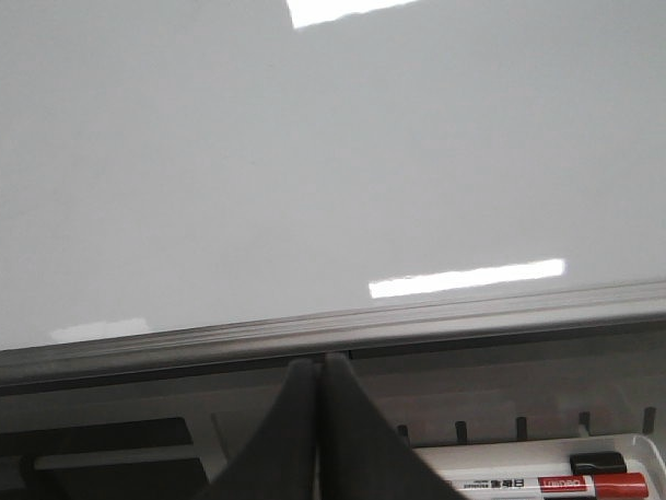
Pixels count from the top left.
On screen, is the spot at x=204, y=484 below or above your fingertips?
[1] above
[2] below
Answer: 2
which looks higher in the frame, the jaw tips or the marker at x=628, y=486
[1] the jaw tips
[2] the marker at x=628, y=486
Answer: 1
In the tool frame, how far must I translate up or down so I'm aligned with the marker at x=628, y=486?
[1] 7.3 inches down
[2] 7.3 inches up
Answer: 1
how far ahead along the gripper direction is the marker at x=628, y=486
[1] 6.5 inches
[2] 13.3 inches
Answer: 1
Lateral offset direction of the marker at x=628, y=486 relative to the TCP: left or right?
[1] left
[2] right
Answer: 2
